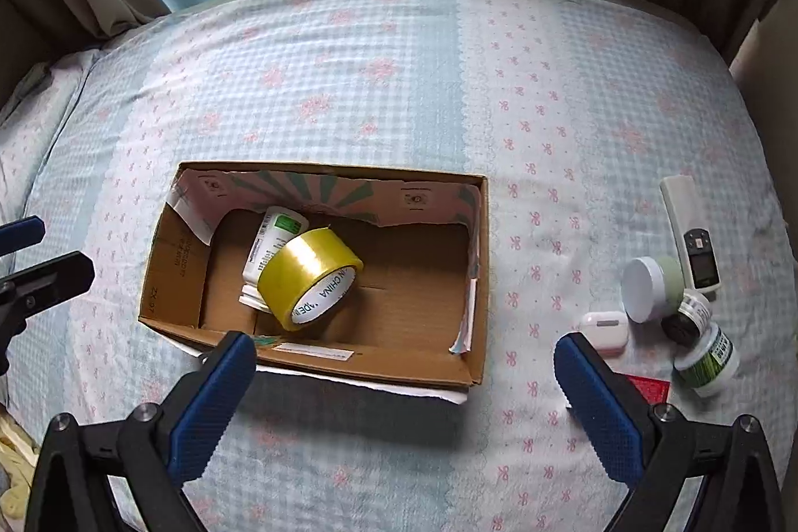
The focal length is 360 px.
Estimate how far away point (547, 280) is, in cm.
35.3
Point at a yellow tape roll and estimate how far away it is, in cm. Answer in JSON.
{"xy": [314, 269], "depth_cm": 28.2}
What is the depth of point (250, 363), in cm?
10.5
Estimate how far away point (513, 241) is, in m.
0.370
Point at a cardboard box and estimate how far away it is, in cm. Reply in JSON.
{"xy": [419, 295], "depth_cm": 35.4}
